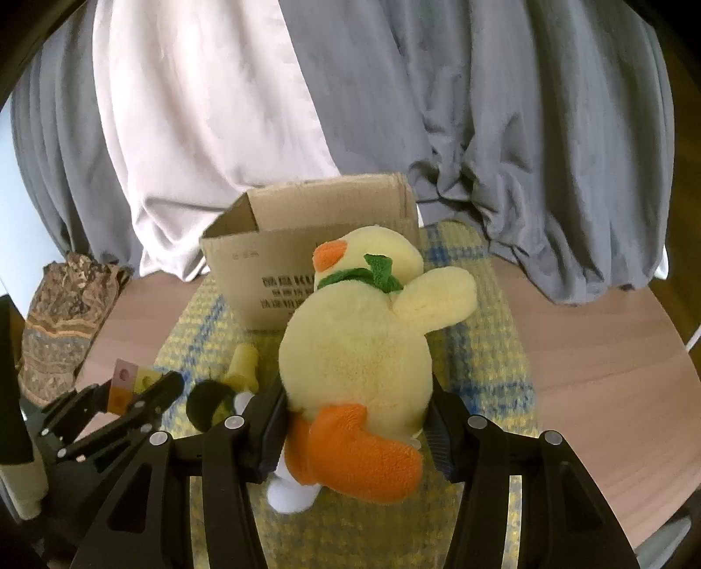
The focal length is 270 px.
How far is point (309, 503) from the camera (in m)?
0.164
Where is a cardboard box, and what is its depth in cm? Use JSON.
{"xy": [259, 247], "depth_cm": 23.3}
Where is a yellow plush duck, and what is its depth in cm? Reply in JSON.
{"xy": [354, 348], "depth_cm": 8.5}
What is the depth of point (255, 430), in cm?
7.1
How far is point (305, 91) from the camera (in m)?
0.339
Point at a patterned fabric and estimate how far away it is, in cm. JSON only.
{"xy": [478, 356], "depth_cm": 26.3}
